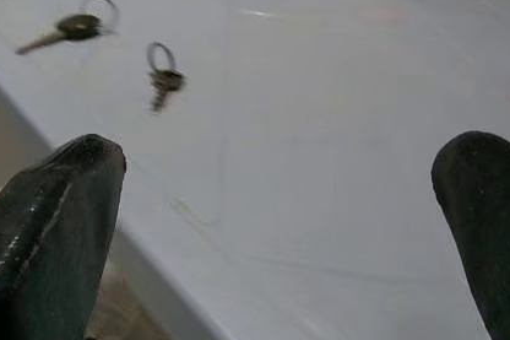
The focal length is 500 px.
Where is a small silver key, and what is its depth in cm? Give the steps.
Position in the image: (168, 81)
Opposite edges: (151, 78), (183, 75)
Span in pixels = √((183 - 151)² + (78 - 75)²) = 32 px
Physical span ≈ 2.3 cm
Distance from the camera = focal length · physical span / span in pixels = 500 · 2.3 / 32 = 35.9 cm
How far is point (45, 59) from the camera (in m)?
0.379
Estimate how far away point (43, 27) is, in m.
0.430
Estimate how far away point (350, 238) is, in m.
0.242
